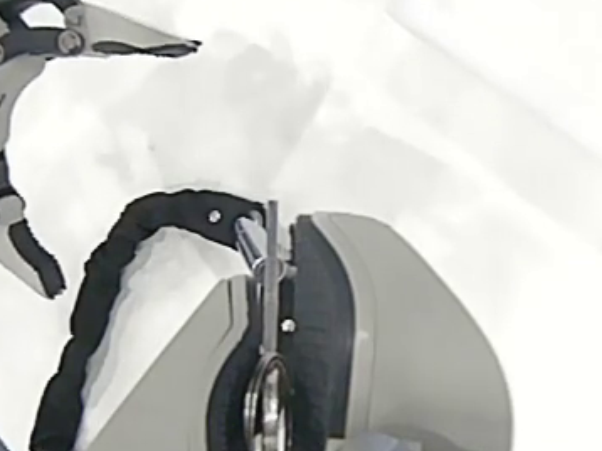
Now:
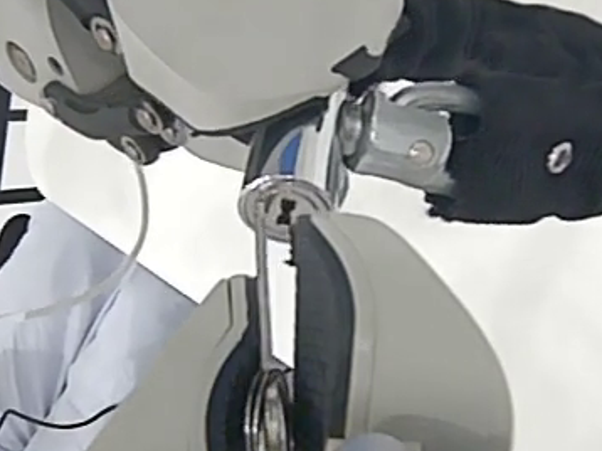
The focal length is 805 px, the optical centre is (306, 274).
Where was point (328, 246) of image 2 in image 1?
on the gripper
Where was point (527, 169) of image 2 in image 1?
out of view
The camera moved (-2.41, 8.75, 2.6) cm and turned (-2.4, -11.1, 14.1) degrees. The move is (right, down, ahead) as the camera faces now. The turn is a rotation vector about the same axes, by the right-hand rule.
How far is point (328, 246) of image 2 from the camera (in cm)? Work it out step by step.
Same point in image 1: it moves with the camera, so can't triangulate
Depth by eye ≈ 12.0 cm
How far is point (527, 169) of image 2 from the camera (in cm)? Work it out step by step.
Same point in image 1: out of view, so can't triangulate
Depth by eye ≈ 21.4 cm
